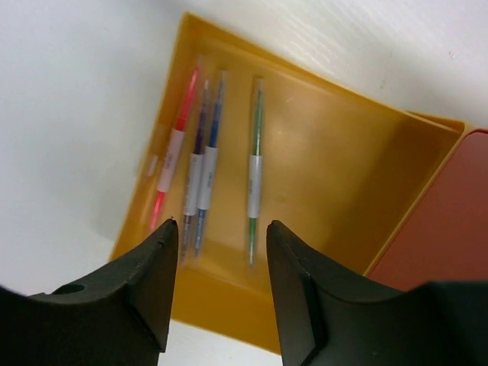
> Tell me the sideways offset of the coral-red drawer located at x=446, y=225 relative to the end effector. (in inches) Answer in JSON. Use signs: + is right.
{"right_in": 4.1}
> How far the fingers are from the pulled-out yellow drawer located at x=339, y=175, in inches? Answer in JSON.
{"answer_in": 5.2}
> What is the distance between the camera and the coral-red drawer located at x=446, y=225, in inches? Answer in JSON.
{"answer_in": 5.9}
